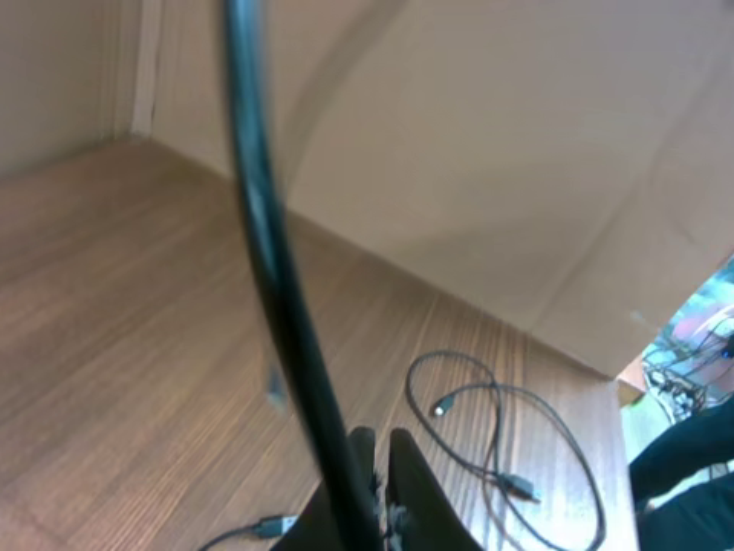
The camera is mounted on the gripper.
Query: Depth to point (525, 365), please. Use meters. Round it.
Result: approximately 0.64 m
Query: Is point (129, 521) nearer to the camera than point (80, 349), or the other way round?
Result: point (129, 521)
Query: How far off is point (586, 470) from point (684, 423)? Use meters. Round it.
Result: approximately 0.94 m
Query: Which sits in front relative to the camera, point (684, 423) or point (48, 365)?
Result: point (48, 365)
